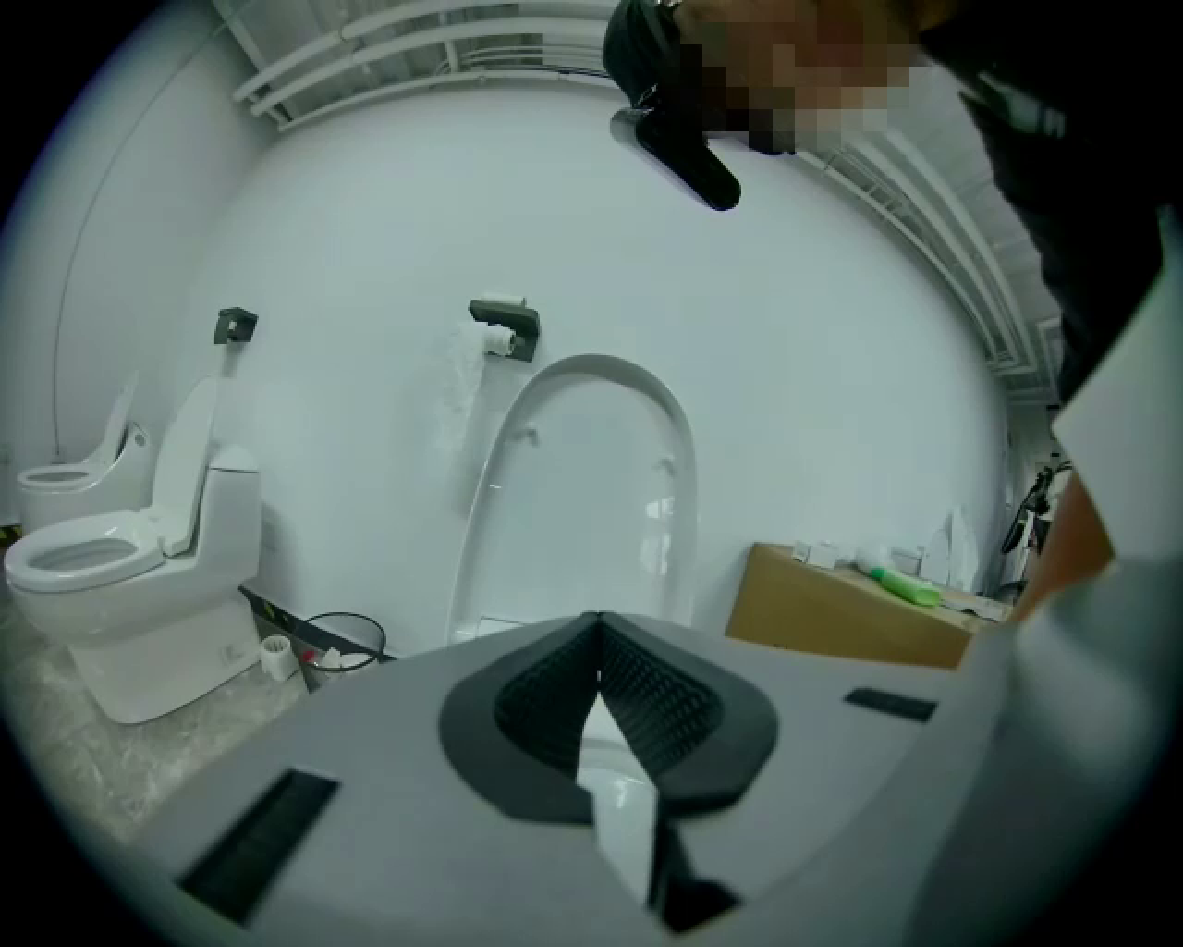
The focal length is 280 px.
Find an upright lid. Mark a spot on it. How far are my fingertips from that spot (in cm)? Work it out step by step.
Where the fingertips would meet: pixel (612, 602), depth ≈ 11.0 cm
Upright lid: pixel (594, 479), depth ≈ 48.1 cm
Forward = object depth - fingertip depth = 48.1 - 11.0 = 37.1 cm
Right of the fingertips ≈ -0.6 cm
Down from the fingertips ≈ -4.4 cm
Total distance = √(forward² + right² + down²) = √(37.1² + (-0.6)² + (-4.4)²) = 37.4 cm
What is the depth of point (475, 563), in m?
0.419
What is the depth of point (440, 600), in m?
0.655
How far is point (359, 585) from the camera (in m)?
0.630
